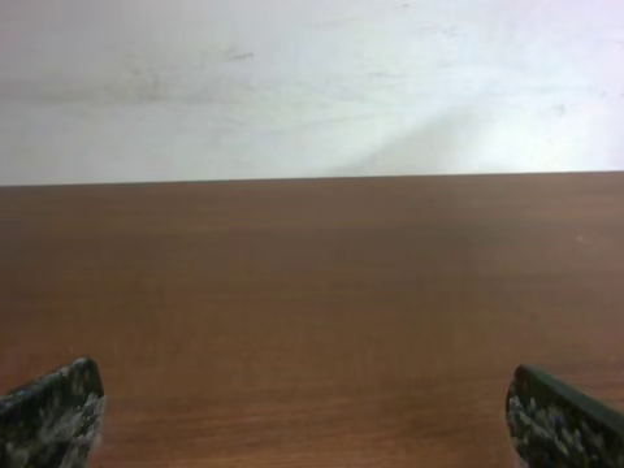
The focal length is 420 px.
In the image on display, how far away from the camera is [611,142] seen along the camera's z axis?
0.63 m

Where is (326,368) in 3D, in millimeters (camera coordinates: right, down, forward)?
(11, 101, 318)

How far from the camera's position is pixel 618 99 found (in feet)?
1.96

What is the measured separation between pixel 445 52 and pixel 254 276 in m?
0.39

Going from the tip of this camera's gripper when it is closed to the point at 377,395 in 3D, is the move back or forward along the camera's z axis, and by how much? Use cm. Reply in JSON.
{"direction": "forward", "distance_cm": 20.0}

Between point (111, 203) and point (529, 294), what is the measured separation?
1.668 ft

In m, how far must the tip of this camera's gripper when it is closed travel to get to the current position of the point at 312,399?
0.21

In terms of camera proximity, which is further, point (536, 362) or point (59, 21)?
point (59, 21)

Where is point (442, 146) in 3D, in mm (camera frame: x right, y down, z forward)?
(192, -129, 619)

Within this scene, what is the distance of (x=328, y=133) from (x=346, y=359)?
0.36 metres

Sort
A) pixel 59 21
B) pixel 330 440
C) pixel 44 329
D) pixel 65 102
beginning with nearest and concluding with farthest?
pixel 330 440, pixel 44 329, pixel 59 21, pixel 65 102

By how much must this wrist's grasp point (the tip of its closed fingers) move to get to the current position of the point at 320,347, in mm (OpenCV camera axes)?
(7, 57, 241)

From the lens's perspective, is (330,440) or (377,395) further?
(377,395)

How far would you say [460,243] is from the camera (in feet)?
1.54

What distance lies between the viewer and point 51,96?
55.8 cm

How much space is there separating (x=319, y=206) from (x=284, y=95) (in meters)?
0.16

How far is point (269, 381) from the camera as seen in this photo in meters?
0.31

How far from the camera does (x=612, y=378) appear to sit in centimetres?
30.7

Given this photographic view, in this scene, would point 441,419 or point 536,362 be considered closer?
point 441,419

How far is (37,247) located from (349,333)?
0.36 meters

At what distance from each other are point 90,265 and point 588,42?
26.60 inches

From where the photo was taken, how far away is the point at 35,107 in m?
0.56

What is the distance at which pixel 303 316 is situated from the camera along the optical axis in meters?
0.37

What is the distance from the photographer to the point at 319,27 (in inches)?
21.04

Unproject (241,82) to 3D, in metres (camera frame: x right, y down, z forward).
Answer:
(-0.094, -0.202, 0.562)

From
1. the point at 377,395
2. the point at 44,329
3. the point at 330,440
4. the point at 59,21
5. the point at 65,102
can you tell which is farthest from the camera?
the point at 65,102

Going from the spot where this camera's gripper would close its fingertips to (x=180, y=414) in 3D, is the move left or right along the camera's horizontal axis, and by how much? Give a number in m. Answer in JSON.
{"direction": "left", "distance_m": 0.088}
